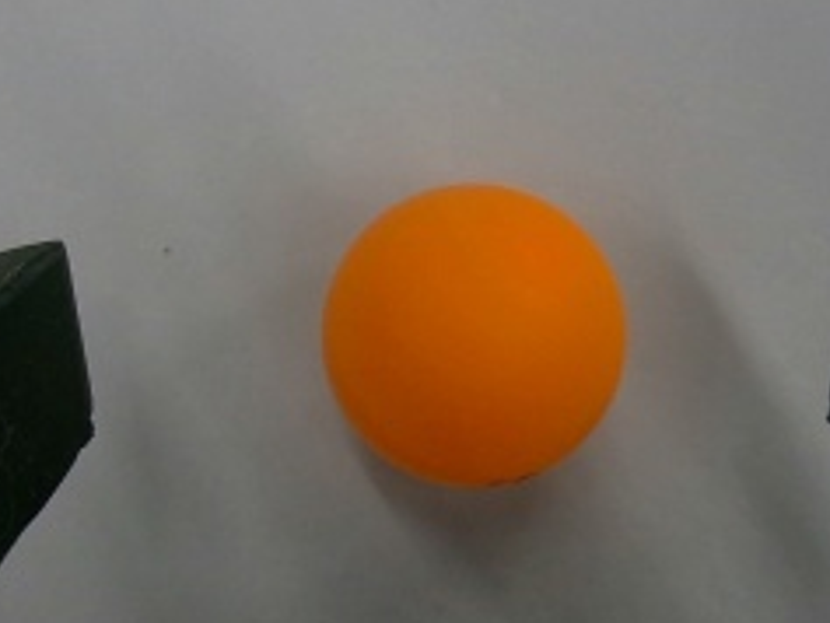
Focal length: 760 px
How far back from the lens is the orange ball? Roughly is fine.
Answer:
9 centimeters
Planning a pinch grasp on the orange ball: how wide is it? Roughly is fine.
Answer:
4 centimeters
